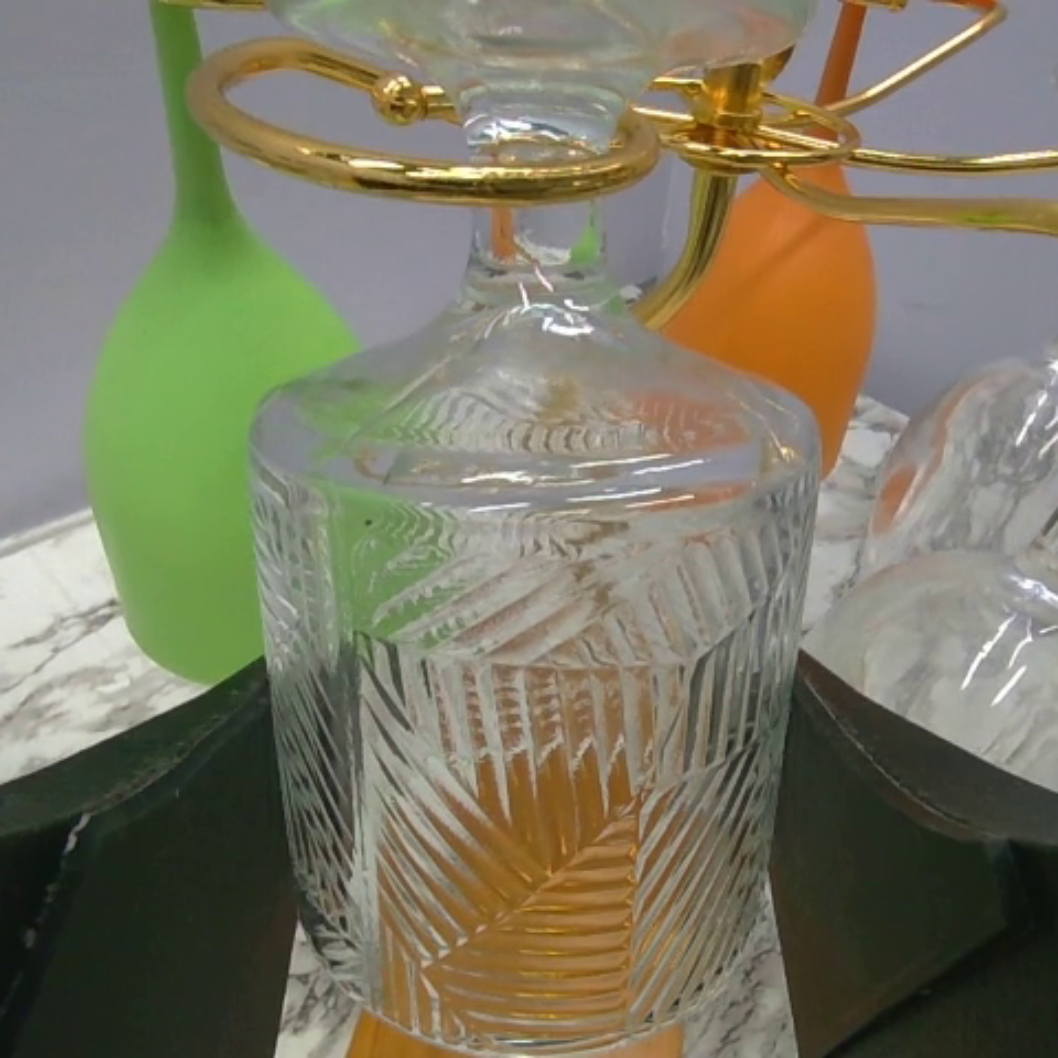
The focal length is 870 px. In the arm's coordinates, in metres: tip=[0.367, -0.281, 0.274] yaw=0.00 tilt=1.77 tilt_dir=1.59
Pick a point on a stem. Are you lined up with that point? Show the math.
Stem: pixel (203, 192)
Where the gripper would land if lowered vertically: (541, 649)
Offset right in the picture: about -0.075 m
Offset up in the picture: about 0.076 m
Picture right, in the arm's axes = (cos(yaw), sin(yaw)) = (cos(0.00), sin(0.00)) = (1.000, 0.000)
Picture up, in the arm's axes = (-sin(yaw), cos(yaw)) = (0.000, 1.000)
Move = offset right * picture right + offset up * picture up = -0.075 * (1.000, 0.000) + 0.076 * (0.000, 1.000) = (-0.075, 0.076) m
Target = tip + move = (0.367, -0.281) + (-0.075, 0.076) = (0.292, -0.205) m
Distance to move = sqrt((-0.075)^2 + 0.076^2) = 0.107 m
Lined up (within 0.02 m)? 0.107 >= 0.02, so no
